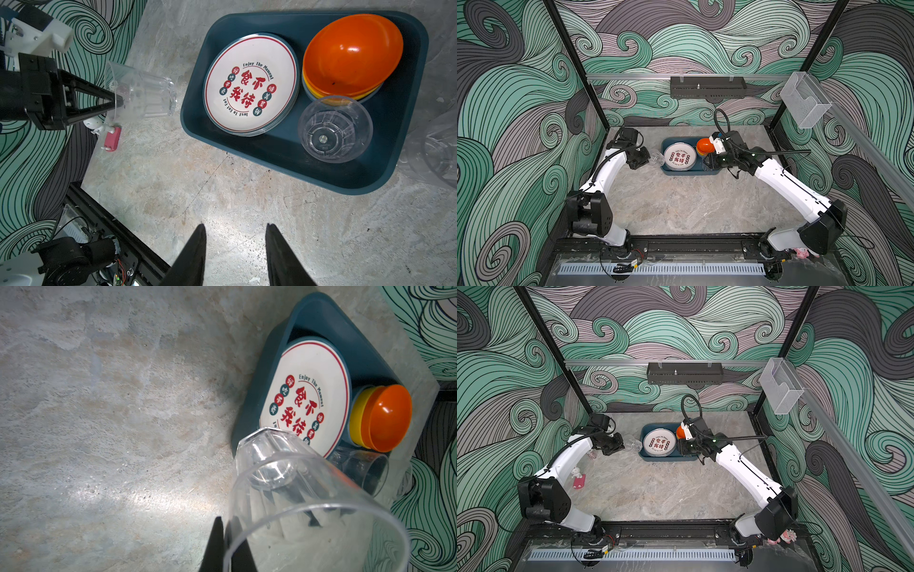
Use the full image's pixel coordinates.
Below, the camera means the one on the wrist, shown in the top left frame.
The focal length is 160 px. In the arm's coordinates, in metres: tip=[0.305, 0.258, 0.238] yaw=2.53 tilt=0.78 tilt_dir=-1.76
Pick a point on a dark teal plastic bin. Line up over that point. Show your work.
Dark teal plastic bin: pixel (272, 153)
Going straight down, the gripper lands at: (233, 232)
Offset right in the image ≈ -0.008 m (as if seen from straight overhead; perspective puts the point's pixel right of the landing spot)
Offset up in the image ≈ 0.075 m
Image right, in the arm's axes = (cos(yaw), sin(yaw)) = (cos(2.53), sin(2.53)) = (-0.819, 0.574)
Image up, in the arm's axes = (-sin(yaw), cos(yaw)) = (-0.574, -0.819)
Move = offset right × image right + offset up × image up = -0.008 × (-0.819, 0.574) + 0.075 × (-0.574, -0.819) = (-0.036, -0.066) m
Target = tip + move = (0.305, 0.258) + (-0.036, -0.066) = (0.269, 0.192) m
Length of the move = √((-0.036)² + (-0.066)²) = 0.075 m
Already lined up (within 0.02 m)? 0.075 ≥ 0.02, so no
